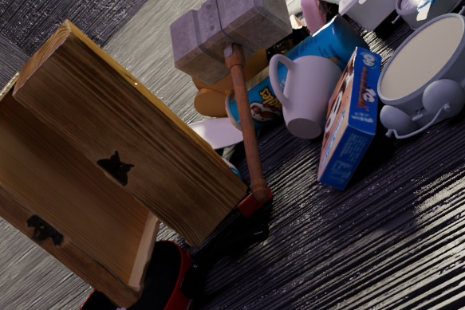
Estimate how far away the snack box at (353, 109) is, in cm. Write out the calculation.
Edge pixels: (365, 48), (339, 189)
Real size parallel to the image plane ≈ 15.9 cm
Size in the image = √((365 - 339)² + (189 - 48)²) = 143 px
Focal length ≈ 730 px
Distance from the camera = focal length × real size / size in the image = 730 × 15.9 / 143 = 81.2 cm
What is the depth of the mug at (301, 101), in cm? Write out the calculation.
Edge pixels: (305, 55), (305, 139)
Real size parallel to the image plane ≈ 10.5 cm
Size in the image = 139 - 55 = 84 px
Distance from the camera = focal length × real size / size in the image = 730 × 10.5 / 84 = 91.2 cm
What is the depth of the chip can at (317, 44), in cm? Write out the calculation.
Edge pixels: (232, 122), (355, 28)
Real size parallel to the image plane ≈ 21.7 cm
Size in the image = √((355 - 232)² + (122 - 28)²) = 155 px
Distance from the camera = focal length × real size / size in the image = 730 × 21.7 / 155 = 102.2 cm
